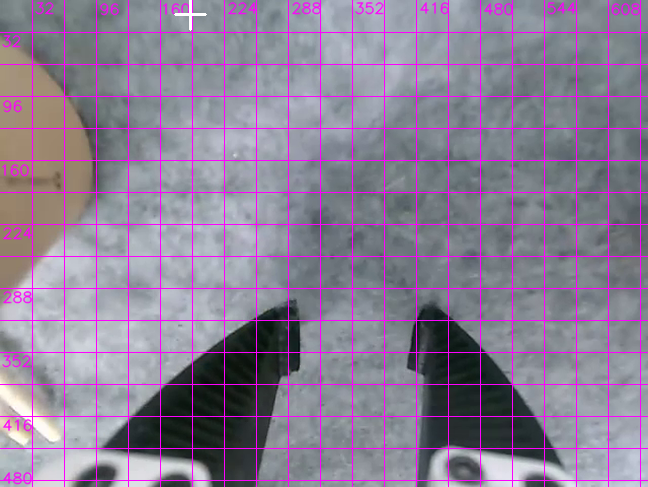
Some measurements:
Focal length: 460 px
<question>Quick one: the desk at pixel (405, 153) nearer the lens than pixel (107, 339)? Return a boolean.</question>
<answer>true</answer>
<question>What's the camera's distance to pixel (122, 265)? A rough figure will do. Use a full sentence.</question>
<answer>Relative to the camera, pixel (122, 265) sits at a depth of 5 inches.</answer>
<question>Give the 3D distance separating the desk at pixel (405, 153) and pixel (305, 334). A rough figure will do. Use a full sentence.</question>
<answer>Pixel (305, 334) lies at a distance from the desk at pixel (405, 153) of about 2 inches.</answer>
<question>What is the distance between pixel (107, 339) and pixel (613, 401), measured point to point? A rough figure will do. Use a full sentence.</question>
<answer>The actual distance between pixel (107, 339) and pixel (613, 401) is close to 6 inches.</answer>
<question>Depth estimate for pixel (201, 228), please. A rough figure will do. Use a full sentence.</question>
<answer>Pixel (201, 228) lies at roughly 4 inches from the camera.</answer>
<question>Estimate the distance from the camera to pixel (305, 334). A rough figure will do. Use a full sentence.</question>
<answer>As far as I can tell, pixel (305, 334) is 5 inches from the camera.</answer>
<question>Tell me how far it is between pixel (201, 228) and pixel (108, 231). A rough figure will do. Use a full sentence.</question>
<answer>The vector from pixel (201, 228) to pixel (108, 231) has a length of 1 inch.</answer>
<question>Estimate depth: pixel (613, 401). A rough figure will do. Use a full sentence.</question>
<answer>The distance from the camera to pixel (613, 401) is 5 inches.</answer>
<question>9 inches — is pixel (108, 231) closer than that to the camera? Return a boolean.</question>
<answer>true</answer>
